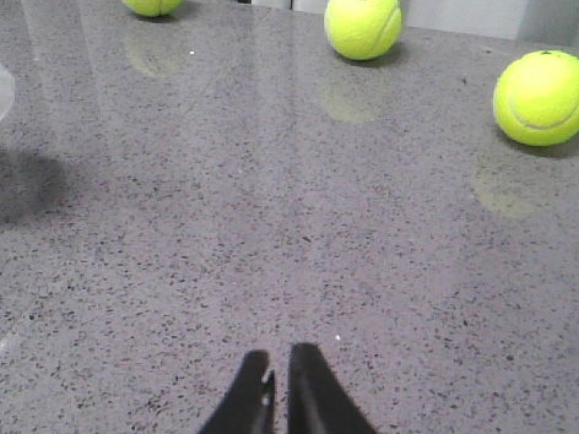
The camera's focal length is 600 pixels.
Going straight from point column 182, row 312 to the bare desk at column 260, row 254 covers 6.0 centimetres.
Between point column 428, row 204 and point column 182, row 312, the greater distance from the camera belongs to point column 428, row 204.
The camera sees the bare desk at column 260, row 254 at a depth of 34.5 centimetres.
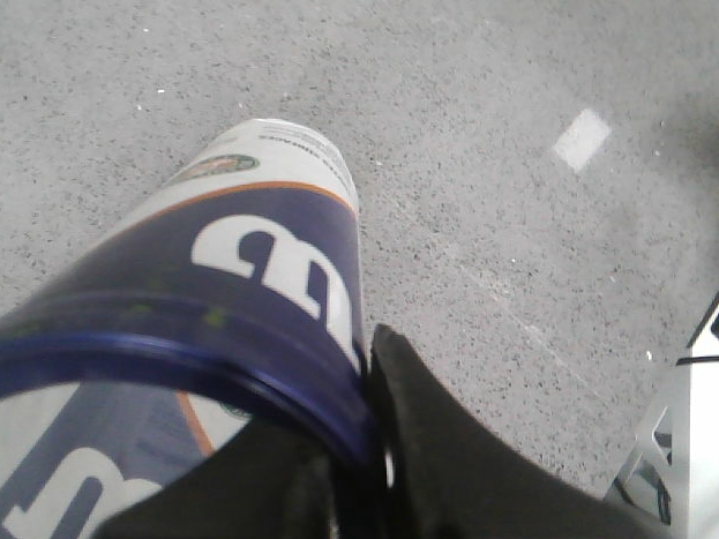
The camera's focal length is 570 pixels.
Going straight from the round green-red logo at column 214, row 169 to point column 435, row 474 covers 12.1 centimetres.
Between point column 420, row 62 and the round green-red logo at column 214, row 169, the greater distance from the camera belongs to point column 420, row 62.
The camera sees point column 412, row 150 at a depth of 35.5 centimetres.
